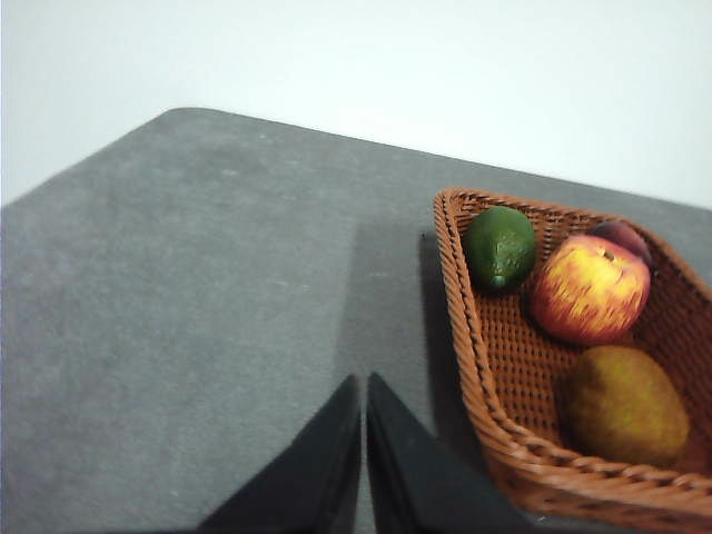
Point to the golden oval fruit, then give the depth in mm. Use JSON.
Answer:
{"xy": [624, 406], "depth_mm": 249}

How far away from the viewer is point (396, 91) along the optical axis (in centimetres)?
68.5

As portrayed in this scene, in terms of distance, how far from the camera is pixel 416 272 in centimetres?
42.8

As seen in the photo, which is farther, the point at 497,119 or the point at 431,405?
the point at 497,119

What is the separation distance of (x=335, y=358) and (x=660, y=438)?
0.177 meters

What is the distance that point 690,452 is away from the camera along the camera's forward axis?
0.294 metres

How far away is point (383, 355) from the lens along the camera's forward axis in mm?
328

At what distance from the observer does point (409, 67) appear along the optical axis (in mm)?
667

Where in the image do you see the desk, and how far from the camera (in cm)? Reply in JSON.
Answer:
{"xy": [166, 290], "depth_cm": 34.3}

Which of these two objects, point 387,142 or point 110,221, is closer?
point 110,221

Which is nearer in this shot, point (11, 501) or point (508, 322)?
point (11, 501)

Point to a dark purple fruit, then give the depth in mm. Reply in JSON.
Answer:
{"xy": [622, 236], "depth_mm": 390}

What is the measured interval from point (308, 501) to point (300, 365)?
0.775ft

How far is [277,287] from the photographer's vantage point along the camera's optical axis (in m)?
0.370

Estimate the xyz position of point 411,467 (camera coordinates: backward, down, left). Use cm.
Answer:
(-8.0, 3.2, -0.7)

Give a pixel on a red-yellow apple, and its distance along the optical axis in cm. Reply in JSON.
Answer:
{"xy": [590, 288], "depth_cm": 32.1}

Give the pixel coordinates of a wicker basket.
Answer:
(491, 367)

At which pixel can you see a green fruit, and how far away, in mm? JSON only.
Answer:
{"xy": [500, 247], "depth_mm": 370}

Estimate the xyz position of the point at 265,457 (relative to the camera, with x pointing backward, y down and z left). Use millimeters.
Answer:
(-247, 93, 48)

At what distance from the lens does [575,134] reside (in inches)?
27.76

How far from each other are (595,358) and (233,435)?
0.195 m

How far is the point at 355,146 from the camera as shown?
0.688 meters

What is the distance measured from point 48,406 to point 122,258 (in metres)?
0.139
